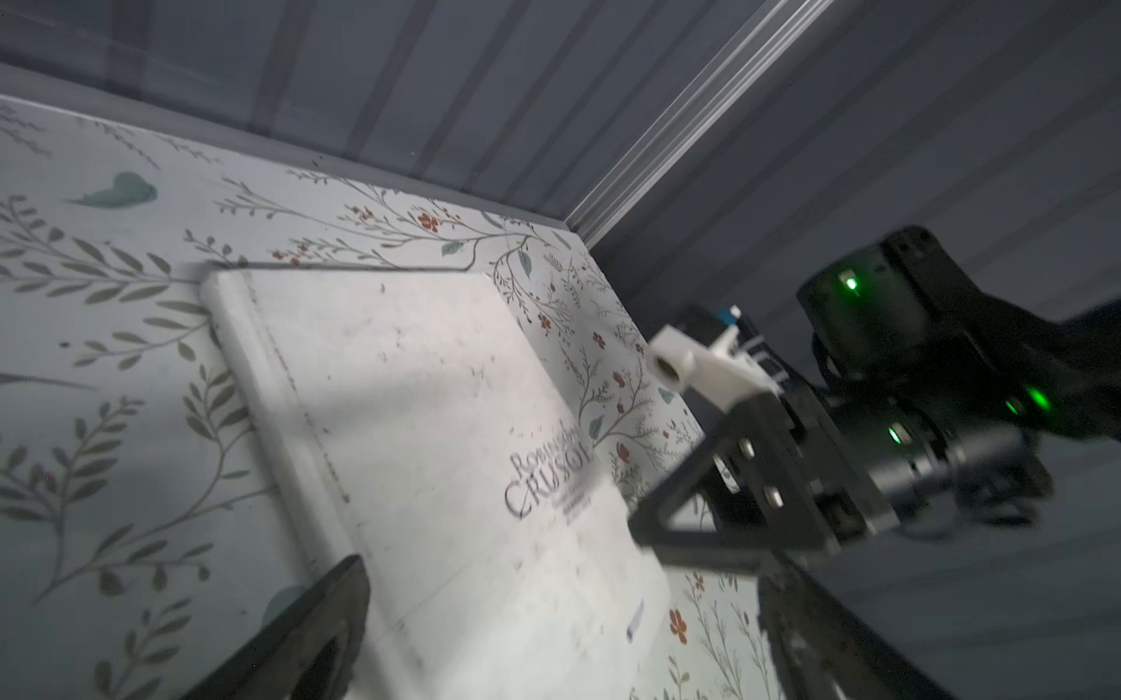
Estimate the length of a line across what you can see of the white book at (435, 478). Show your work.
Real size: about 14.6 cm
Edges: (297, 530), (577, 426)
Size in pixels = sqrt((577 - 297)^2 + (530 - 426)^2) = 299 px
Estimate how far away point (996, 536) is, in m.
0.358
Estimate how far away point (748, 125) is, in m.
0.433
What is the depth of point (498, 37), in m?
0.274
